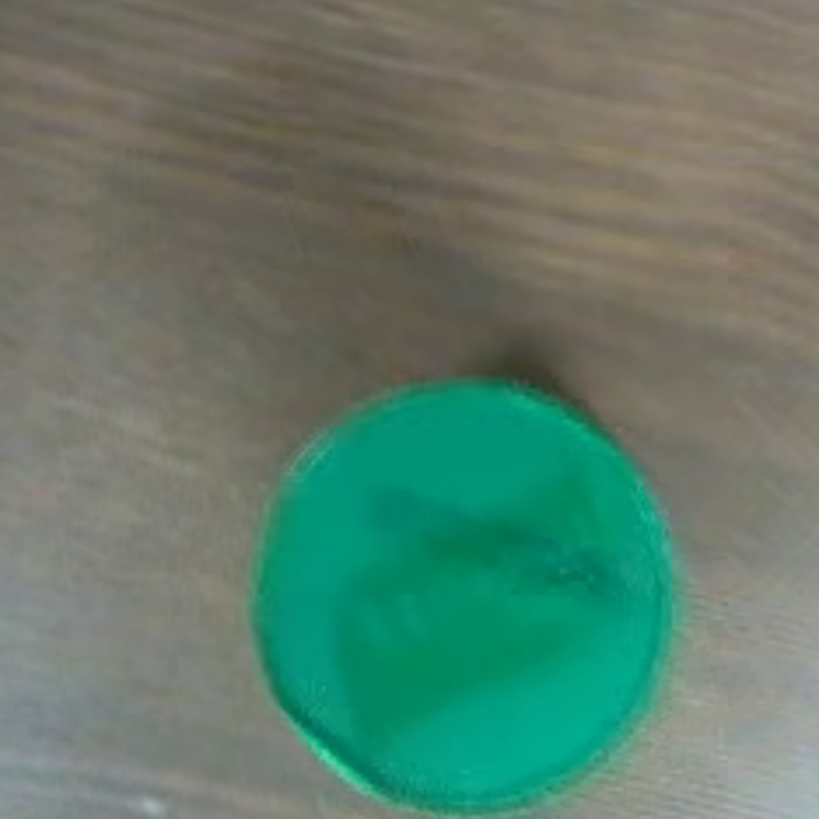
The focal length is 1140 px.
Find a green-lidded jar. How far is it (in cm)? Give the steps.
Position in the image: (470, 568)
Endpoints: (463, 383), (463, 813)
Apparent span = 813 - 383 = 430 px
Real span ≈ 6.5 cm
Distance from the camera = focal length * real span / apparent span = 1140 * 6.5 / 430 = 17.2 cm
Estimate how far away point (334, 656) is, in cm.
17.4
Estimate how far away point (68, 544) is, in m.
0.26
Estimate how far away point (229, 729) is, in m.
0.26
